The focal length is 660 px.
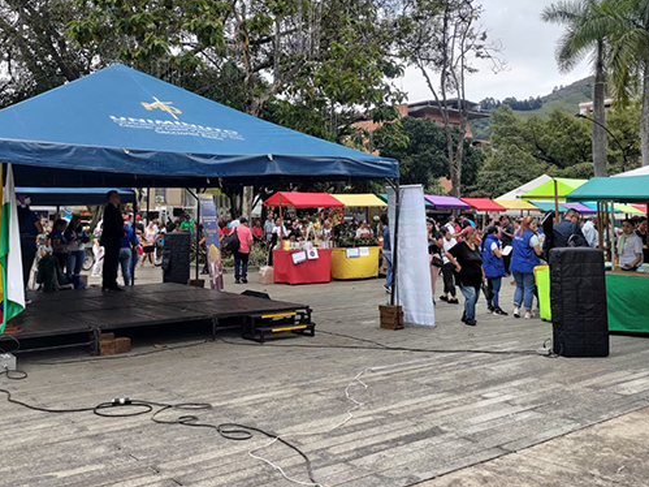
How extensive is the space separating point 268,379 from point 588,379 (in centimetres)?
324

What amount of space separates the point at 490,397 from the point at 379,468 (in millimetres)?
2119

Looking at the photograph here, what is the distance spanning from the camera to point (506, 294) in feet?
49.7

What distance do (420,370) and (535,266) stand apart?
14.9 ft

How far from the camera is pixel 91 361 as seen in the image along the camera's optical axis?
24.9 feet

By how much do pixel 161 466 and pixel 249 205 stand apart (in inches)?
622

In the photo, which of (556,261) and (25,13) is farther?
(25,13)

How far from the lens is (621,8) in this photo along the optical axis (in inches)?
951

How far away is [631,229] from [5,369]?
9946 millimetres

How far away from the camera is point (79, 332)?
26.3 ft

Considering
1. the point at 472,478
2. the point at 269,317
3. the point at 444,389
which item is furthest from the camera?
the point at 269,317

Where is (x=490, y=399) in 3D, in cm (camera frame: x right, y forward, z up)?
(150, 600, -141)

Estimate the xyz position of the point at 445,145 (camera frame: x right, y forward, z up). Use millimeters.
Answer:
(9506, 52153, 7720)

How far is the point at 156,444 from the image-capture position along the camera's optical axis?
4699 millimetres

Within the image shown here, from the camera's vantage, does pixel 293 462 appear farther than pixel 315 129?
No

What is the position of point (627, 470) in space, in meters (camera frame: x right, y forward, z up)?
(1.93, 4.24, -1.45)

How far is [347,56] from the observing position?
16.8 m

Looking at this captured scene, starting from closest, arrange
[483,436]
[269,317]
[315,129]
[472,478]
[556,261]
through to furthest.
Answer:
1. [472,478]
2. [483,436]
3. [556,261]
4. [269,317]
5. [315,129]

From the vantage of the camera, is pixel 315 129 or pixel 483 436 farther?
pixel 315 129

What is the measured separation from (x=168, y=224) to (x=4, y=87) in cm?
674

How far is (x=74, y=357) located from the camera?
25.6 feet

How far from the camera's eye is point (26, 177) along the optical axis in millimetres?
12683

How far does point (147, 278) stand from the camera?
18.6 m
